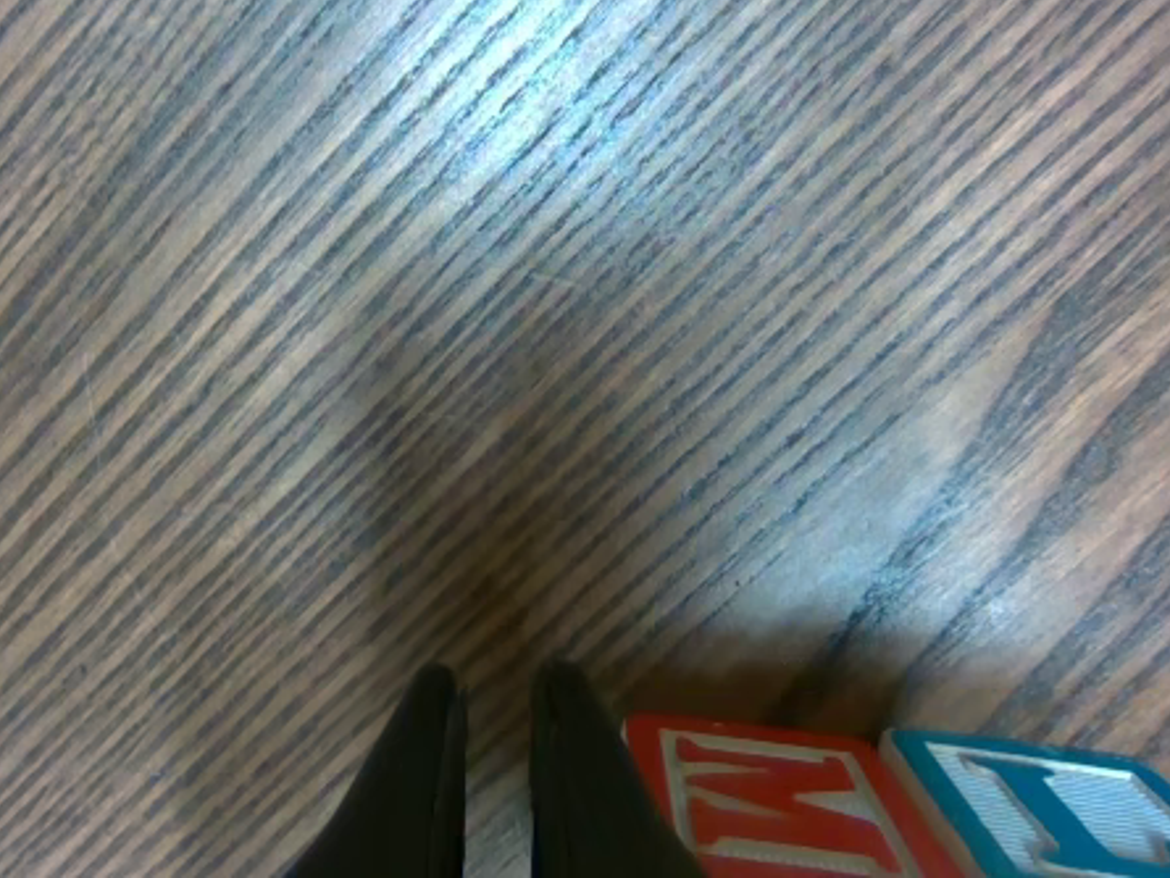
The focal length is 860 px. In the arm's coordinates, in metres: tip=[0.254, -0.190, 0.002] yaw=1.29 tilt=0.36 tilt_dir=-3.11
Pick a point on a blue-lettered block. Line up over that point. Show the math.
Blue-lettered block: at (1039, 810)
Spot straight below the gripper: (492, 669)
Error right in the image ≈ 0.058 m
Error up in the image ≈ -0.005 m
Image right, in the arm's axes = (cos(yaw), sin(yaw)) = (cos(1.29), sin(1.29)) = (0.277, 0.961)
Image up, in the arm's axes = (-sin(yaw), cos(yaw)) = (-0.961, 0.277)
Move = error right · image right + error up · image up = 0.058 · (0.277, 0.961) + (-0.005) · (-0.961, 0.277) = (0.021, 0.054) m
Target = tip + move = (0.254, -0.190) + (0.021, 0.054) = (0.275, -0.136) m
Distance to move = √(0.021² + 0.054²) = 0.058 m
Already lined up (within 0.02 m)? 0.058 ≥ 0.02, so no
